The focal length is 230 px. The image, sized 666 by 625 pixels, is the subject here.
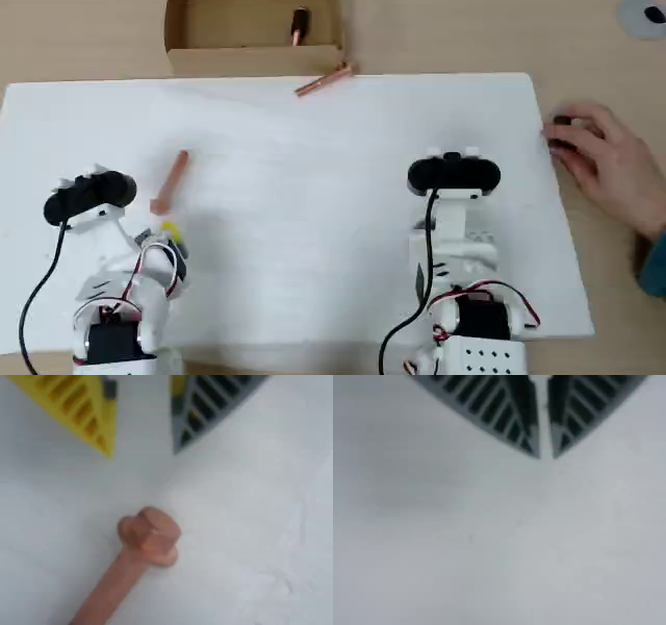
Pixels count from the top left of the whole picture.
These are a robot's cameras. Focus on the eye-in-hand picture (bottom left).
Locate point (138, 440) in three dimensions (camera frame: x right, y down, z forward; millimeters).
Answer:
(-19, -40, 158)

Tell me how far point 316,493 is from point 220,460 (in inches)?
2.70

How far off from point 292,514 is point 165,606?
10.2 cm

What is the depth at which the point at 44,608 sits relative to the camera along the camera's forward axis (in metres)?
0.14

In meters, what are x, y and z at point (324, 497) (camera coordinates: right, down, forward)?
(0.106, -0.002, 0.158)

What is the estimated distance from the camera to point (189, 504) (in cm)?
15.6

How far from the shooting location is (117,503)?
15.4 centimetres

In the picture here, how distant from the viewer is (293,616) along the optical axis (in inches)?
5.84

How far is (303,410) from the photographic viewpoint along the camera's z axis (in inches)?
6.49

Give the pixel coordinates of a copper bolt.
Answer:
[130, 568]

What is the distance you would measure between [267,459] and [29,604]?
17.6cm

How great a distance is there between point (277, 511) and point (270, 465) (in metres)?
0.03

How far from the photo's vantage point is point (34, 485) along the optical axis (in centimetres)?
15.3

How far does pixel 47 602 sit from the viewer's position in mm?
144

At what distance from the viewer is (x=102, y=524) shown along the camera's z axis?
0.15m
